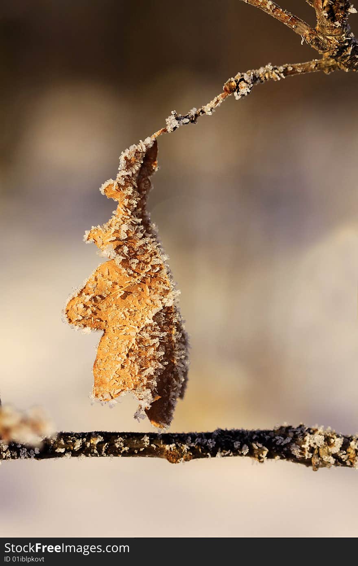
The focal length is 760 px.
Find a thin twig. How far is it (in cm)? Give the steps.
Pixel: (245, 88)
Endpoints: (152, 136), (333, 60)
Size in pixels = sqrt((333 - 152)**2 + (136 - 60)**2) = 196 px
Physical size ~ 5.2 cm
Depth = focal length * physical size / size in pixels = 760 * 5.2 / 196 = 20.2 cm
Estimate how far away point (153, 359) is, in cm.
21.4
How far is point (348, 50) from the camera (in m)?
0.201
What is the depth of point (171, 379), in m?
0.221
